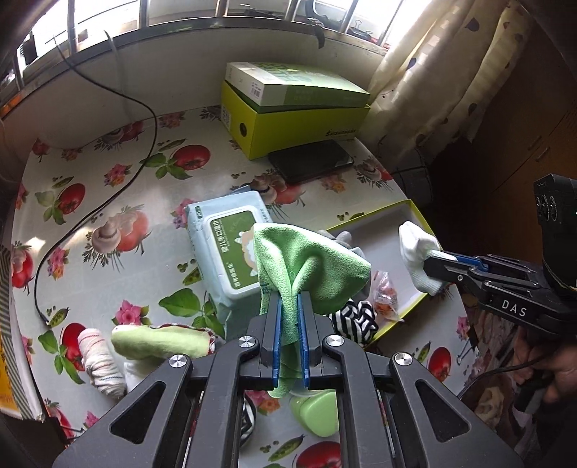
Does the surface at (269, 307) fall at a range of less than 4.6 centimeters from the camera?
No
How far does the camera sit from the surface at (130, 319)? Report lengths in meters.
0.212 meters
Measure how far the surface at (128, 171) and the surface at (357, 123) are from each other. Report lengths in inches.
18.5 inches
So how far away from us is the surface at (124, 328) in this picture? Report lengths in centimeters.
16.8 centimeters
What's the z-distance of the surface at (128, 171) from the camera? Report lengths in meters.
0.300 meters
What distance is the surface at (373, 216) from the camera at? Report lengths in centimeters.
34.0 centimeters
